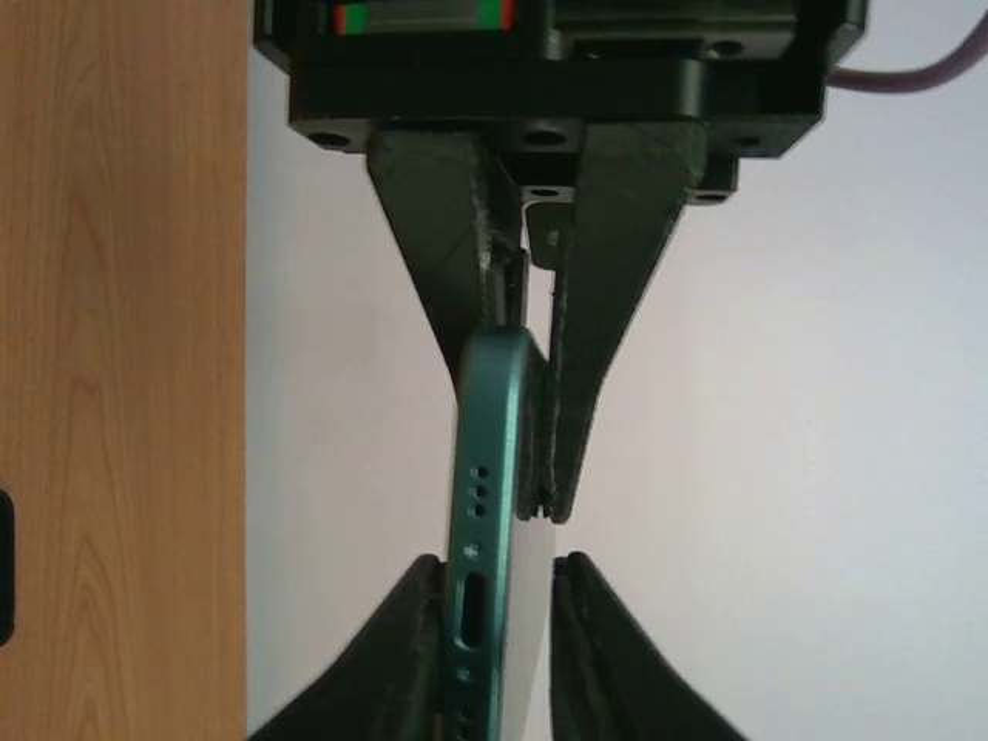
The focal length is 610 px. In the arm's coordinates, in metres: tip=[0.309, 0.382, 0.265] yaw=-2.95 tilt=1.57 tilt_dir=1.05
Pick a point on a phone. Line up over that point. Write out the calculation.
Phone: at (502, 547)
Where the gripper would land: (502, 573)
Gap right in the image ≈ 0.019 m
Gap up in the image ≈ -0.003 m
Image right, in the arm's axes = (cos(yaw), sin(yaw)) = (cos(-2.95), sin(-2.95)) = (-0.982, -0.190)
Image up, in the arm's axes = (-sin(yaw), cos(yaw)) = (0.190, -0.982)
Move = gap right × image right + gap up × image up = 0.019 × (-0.982, -0.190) + (-0.003) × (0.190, -0.982) = (-0.019, -0.001) m
New position = tip + move = (0.309, 0.382) + (-0.019, -0.001) = (0.290, 0.381) m
Length of the move = √((-0.019)² + (-0.001)²) = 0.019 m
Lined up already (within 0.02 m)? 0.019 < 0.02, so yes
